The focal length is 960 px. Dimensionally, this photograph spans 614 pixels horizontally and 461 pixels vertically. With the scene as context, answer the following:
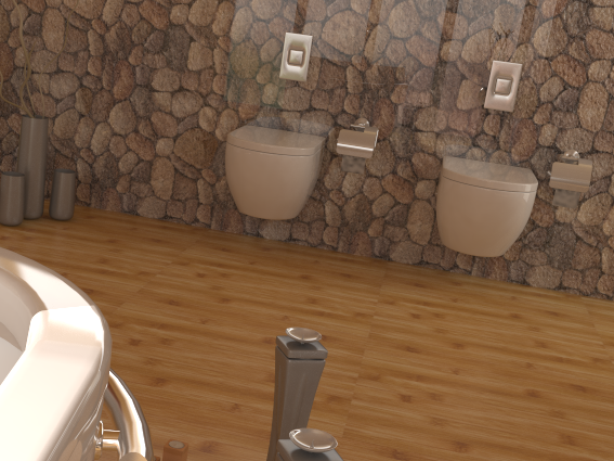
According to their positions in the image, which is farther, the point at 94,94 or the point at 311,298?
the point at 94,94

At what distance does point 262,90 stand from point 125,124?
666mm

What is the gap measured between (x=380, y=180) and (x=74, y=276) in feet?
4.89

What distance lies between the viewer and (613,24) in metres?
4.04

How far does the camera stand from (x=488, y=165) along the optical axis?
412cm

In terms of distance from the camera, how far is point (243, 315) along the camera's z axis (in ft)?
10.9

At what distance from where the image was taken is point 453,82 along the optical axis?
4172 mm

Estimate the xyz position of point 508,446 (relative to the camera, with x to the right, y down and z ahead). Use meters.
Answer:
(0.53, 0.58, 2.62)

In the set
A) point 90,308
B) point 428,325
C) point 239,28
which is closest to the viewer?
point 90,308

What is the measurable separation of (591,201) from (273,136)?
1.37 meters

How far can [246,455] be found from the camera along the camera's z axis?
2.31m

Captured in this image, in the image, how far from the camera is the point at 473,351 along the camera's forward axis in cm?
334

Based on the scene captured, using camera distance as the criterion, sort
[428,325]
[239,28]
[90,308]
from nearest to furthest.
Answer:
1. [90,308]
2. [428,325]
3. [239,28]

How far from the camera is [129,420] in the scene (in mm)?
1094

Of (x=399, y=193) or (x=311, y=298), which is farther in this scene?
(x=399, y=193)

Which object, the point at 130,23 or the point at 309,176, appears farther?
the point at 130,23

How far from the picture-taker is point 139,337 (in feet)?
9.71

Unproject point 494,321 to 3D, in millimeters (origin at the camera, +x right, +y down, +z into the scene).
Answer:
(705, 346, 3723)

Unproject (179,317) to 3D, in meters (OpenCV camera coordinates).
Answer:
(-0.43, 0.29, 3.21)

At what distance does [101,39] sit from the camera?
434cm

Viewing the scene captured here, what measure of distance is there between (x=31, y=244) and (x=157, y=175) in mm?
833

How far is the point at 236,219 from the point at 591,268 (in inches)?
61.4

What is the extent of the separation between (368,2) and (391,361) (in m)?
1.73
